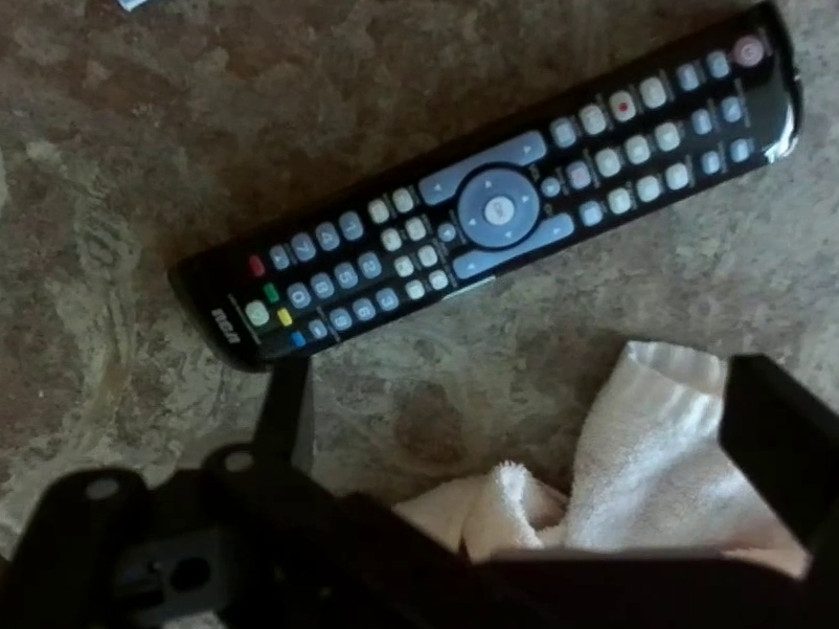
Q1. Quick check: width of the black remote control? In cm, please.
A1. About 4.4 centimetres

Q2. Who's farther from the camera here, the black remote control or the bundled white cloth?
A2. The bundled white cloth

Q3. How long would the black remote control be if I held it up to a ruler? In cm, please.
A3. About 19.9 centimetres

